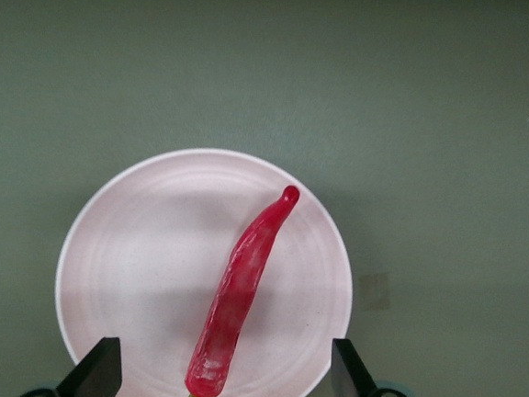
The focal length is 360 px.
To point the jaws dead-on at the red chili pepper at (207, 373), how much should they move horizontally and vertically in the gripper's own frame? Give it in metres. The gripper should go 0.019 m left and 0.053 m down.
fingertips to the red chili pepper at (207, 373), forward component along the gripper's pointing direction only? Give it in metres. Looks like 0.070 m.
